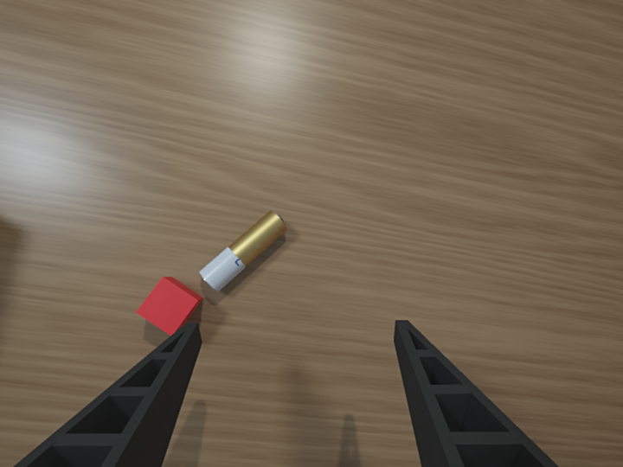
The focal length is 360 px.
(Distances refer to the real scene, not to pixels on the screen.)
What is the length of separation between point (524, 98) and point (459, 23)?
0.218ft

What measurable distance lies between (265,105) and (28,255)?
14.8 cm

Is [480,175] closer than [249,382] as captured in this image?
No

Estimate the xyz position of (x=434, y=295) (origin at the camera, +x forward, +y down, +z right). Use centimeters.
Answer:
(21.6, 3.7, 7.4)

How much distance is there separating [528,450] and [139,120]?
0.217m

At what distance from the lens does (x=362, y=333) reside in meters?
0.206

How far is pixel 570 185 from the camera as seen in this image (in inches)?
9.51

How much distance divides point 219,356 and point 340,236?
94mm

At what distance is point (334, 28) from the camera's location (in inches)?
8.90

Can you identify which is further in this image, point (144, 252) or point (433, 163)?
point (433, 163)

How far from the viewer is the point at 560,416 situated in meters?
0.221

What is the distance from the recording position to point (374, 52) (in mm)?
229

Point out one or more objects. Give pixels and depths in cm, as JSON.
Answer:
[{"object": "cube", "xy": [170, 304], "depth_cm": 17.2}, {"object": "battery", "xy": [243, 251], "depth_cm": 18.7}]

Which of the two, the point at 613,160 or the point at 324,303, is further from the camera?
the point at 613,160

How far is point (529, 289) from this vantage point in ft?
0.746

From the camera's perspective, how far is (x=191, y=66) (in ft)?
0.683

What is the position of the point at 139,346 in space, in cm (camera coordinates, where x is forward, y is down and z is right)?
(18.6, 5.8, -8.9)

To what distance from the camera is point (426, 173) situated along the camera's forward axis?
225 millimetres
